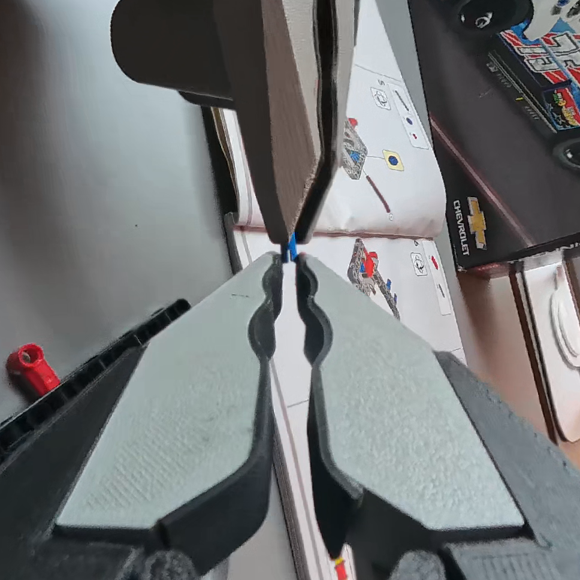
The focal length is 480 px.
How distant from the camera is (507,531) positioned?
6.3 cm

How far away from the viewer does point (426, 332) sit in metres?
0.316

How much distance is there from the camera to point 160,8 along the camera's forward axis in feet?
0.427

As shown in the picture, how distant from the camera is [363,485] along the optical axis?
6.9cm

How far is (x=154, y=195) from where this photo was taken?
0.661 feet

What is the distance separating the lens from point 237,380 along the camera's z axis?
0.289ft

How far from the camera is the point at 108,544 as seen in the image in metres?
0.062

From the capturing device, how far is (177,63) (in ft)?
0.433

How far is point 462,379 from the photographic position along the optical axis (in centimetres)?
8.9
